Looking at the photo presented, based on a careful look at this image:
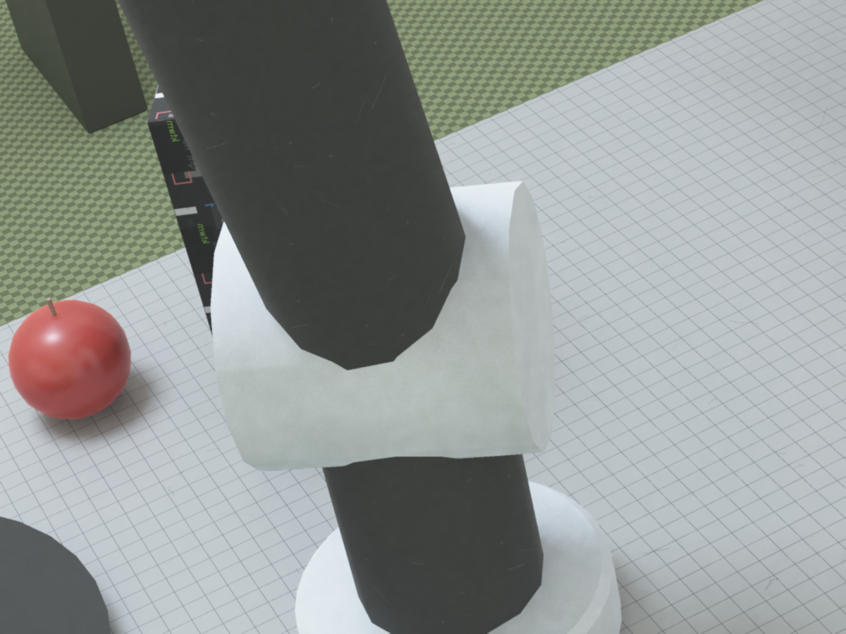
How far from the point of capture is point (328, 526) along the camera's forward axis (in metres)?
1.041

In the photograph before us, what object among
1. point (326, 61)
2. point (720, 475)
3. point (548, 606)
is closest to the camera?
point (326, 61)

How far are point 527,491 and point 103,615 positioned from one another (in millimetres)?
207

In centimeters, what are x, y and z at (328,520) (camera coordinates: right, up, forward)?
(-4.3, -9.4, 104.4)

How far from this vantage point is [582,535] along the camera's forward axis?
0.953 m

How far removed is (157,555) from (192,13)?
435 mm

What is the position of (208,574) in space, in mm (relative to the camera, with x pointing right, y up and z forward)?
(-97, -117, 1030)

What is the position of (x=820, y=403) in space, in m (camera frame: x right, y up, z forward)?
(0.183, -0.040, 1.046)

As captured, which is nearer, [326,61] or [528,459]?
[326,61]

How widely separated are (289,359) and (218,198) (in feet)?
0.278

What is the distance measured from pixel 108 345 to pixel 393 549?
0.278 m

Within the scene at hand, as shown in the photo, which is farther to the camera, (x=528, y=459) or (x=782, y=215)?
(x=782, y=215)

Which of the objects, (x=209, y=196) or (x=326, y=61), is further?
(x=209, y=196)

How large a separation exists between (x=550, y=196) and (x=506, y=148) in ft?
0.194

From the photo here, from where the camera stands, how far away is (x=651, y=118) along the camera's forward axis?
1.265 meters

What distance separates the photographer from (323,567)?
3.173 feet

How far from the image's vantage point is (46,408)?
1120 mm

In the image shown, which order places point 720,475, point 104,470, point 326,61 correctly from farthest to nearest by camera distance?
1. point 104,470
2. point 720,475
3. point 326,61

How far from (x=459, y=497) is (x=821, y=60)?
505mm

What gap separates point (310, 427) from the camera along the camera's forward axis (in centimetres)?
83.9

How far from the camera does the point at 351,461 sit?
0.864 metres

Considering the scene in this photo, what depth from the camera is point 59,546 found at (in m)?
1.039

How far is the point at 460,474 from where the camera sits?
0.870 metres
